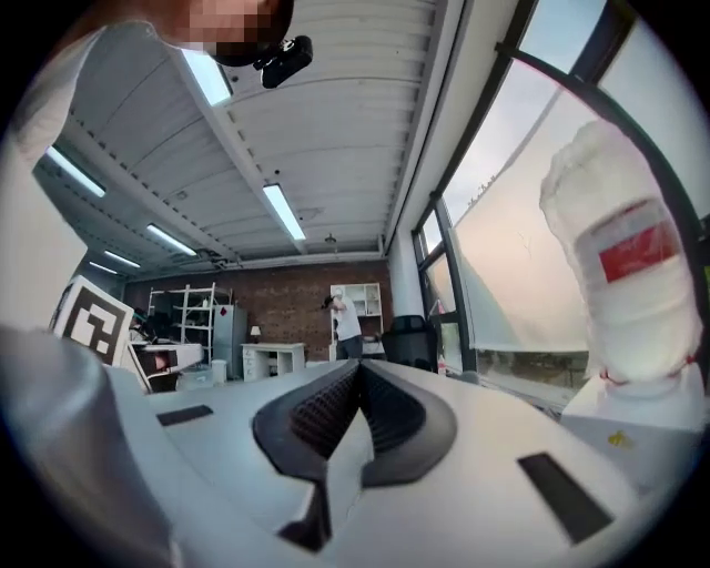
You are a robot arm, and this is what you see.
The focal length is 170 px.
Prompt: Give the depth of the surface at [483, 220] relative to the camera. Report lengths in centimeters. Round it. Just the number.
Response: 121

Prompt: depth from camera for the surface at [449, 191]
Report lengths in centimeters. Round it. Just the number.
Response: 165

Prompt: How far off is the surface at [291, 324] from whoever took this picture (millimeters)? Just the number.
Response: 3485

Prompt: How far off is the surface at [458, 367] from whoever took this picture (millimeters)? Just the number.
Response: 1682

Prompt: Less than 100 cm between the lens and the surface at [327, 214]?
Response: No.

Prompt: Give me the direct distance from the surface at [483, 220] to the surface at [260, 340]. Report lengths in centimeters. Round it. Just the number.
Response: 436

